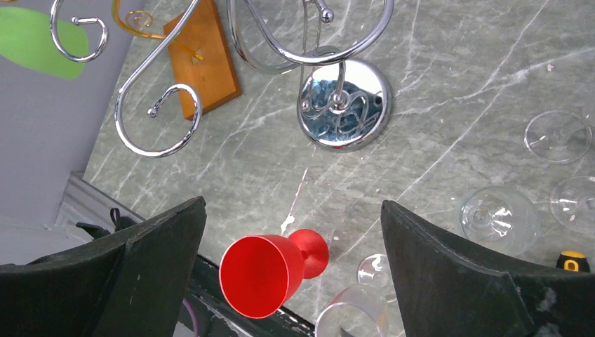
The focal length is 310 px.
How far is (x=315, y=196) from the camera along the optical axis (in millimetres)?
478

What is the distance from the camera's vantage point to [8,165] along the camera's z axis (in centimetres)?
58.9

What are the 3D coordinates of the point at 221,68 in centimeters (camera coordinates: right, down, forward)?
(-14.7, -17.8, 54.7)

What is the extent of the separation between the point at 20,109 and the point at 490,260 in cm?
77.7

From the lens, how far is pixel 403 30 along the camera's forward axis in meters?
0.456

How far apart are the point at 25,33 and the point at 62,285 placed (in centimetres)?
48.8

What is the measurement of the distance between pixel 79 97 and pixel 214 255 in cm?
46.2

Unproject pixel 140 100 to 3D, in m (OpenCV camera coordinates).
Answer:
(-0.345, -0.141, 0.644)

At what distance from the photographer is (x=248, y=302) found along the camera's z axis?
333mm

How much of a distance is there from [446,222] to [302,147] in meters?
0.237

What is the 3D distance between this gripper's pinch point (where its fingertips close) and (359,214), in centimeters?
31.8

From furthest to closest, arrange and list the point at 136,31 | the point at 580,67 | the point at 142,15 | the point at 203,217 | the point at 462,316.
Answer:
the point at 142,15 > the point at 136,31 > the point at 580,67 > the point at 203,217 > the point at 462,316

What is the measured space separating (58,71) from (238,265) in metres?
0.389

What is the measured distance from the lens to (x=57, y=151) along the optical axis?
0.654 metres

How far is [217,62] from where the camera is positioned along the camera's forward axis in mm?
553

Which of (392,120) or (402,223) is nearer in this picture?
(402,223)

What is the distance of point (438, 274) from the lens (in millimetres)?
85

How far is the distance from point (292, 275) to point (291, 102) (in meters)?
0.297

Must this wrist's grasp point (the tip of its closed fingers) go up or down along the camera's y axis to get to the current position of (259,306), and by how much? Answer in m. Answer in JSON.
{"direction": "down", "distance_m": 0.132}

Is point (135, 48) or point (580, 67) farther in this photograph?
point (135, 48)

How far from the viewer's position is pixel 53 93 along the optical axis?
608mm

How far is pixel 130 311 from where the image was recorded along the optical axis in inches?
3.38

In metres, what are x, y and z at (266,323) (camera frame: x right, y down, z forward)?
(-0.059, 0.249, 0.483)

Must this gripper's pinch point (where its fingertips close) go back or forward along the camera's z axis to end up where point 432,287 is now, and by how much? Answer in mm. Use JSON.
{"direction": "back", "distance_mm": 60}

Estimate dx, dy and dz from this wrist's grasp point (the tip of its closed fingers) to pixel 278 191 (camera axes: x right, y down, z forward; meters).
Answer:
(-0.034, 0.021, 0.352)

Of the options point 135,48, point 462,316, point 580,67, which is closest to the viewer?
point 462,316

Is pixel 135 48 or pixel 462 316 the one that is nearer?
pixel 462 316
